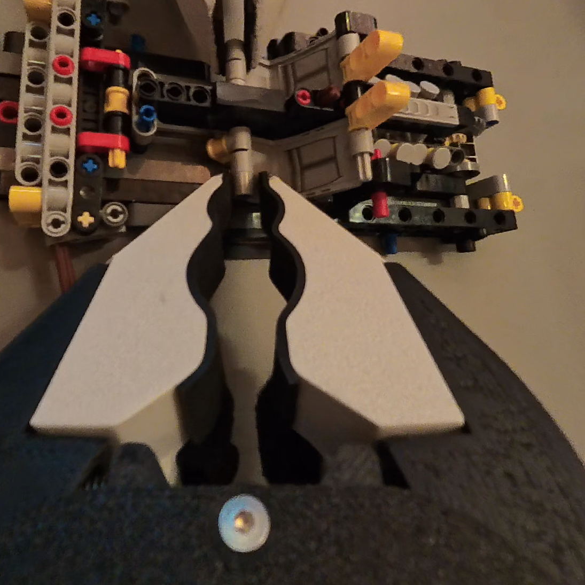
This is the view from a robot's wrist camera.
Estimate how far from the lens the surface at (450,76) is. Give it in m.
0.174 m
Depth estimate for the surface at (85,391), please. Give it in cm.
6.9 cm
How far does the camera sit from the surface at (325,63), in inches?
5.3 in
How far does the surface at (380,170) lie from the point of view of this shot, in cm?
14.3 cm
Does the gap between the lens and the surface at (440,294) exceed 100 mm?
Yes
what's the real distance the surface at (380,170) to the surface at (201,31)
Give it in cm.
7.7 cm
